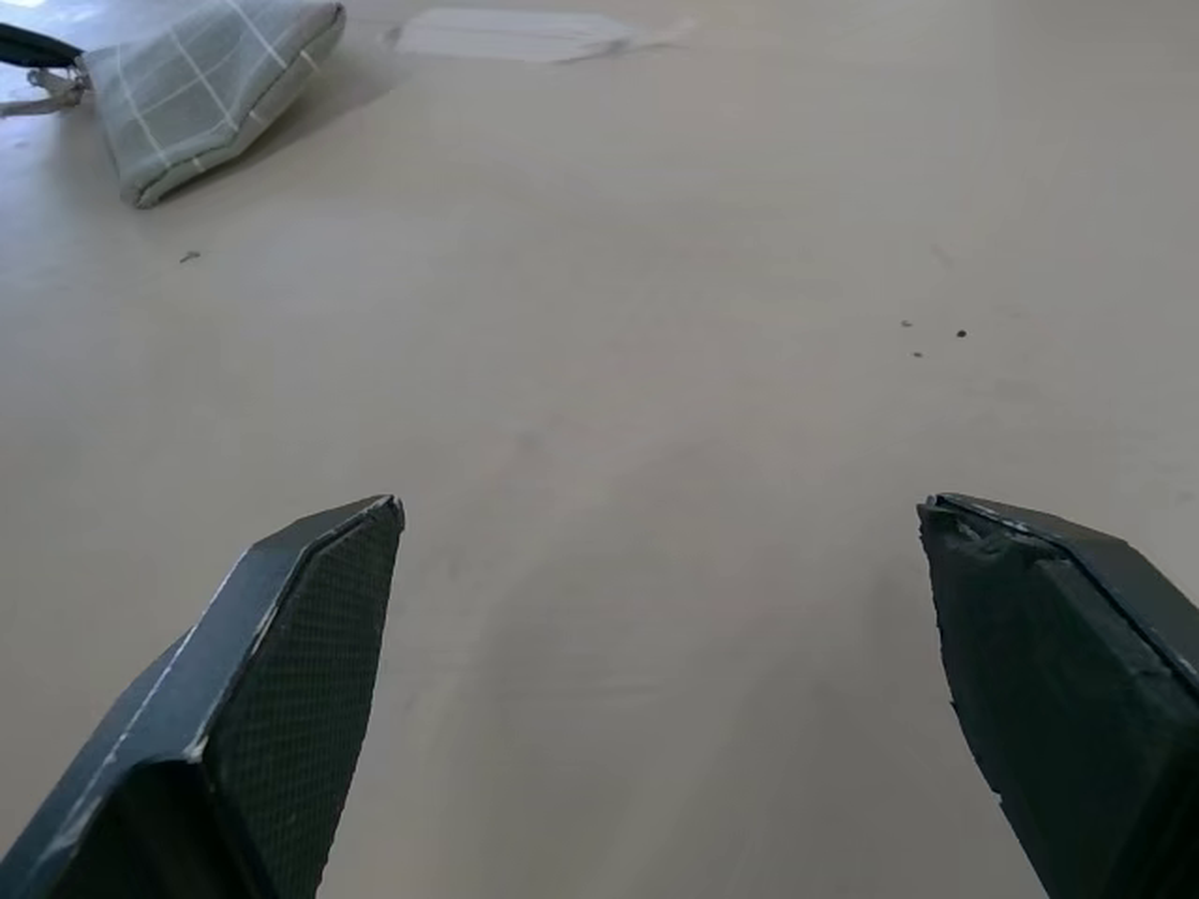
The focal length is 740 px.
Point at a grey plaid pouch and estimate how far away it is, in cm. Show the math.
Position in the image: (190, 94)
Opposite edges: (105, 135), (338, 39)
Apparent span = √((338 - 105)² + (135 - 39)²) = 252 px
True span ≈ 11.8 cm
Distance from the camera = focal length · true span / apparent span = 740 · 11.8 / 252 = 34.7 cm
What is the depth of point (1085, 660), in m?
0.07
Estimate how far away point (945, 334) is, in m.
0.19
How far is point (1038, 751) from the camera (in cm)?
7.1
